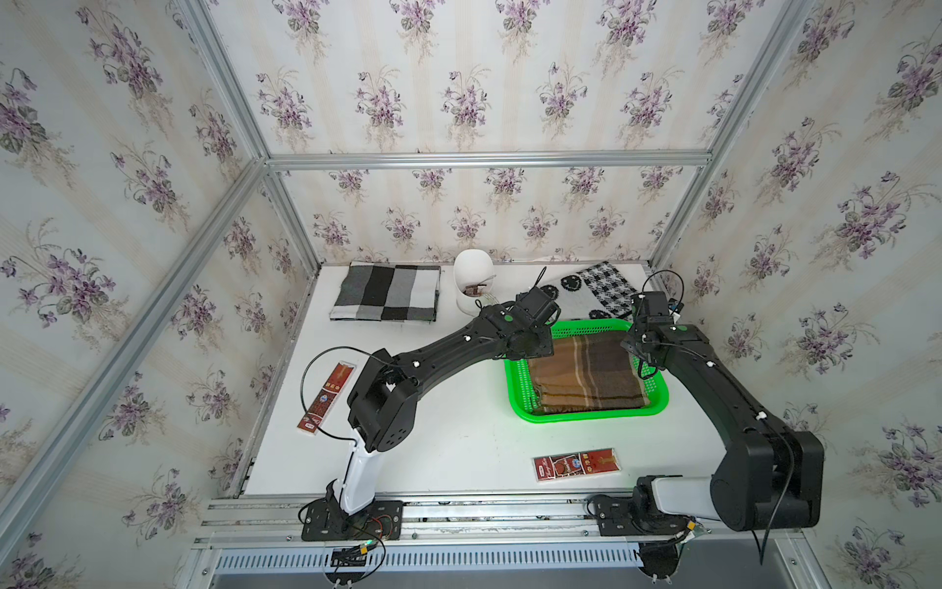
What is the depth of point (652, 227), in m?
1.182
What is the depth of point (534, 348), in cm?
74.0
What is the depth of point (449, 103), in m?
0.892
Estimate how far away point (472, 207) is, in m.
1.116
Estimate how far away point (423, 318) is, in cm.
105.7
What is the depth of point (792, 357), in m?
0.770
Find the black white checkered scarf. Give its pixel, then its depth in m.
(369, 291), 1.122 m
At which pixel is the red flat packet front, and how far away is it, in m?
(599, 461), 0.809 m
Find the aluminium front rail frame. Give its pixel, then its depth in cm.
(446, 533), 73.7 cm
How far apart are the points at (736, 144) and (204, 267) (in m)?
1.272
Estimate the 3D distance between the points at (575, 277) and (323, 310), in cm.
78.7
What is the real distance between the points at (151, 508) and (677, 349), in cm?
94.8
